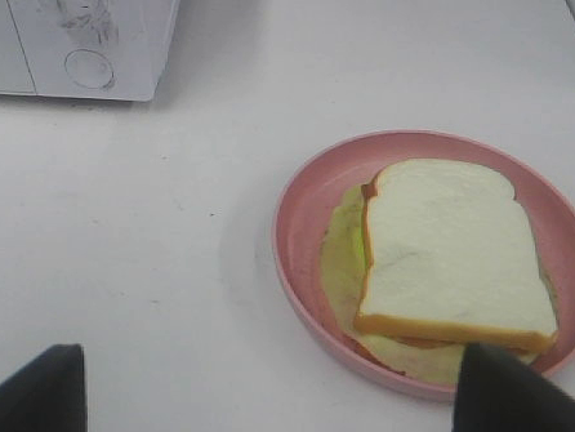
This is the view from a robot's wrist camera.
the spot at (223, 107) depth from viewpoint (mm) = 539
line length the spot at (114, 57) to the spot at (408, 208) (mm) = 248
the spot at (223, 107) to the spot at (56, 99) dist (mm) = 139
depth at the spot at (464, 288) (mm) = 369
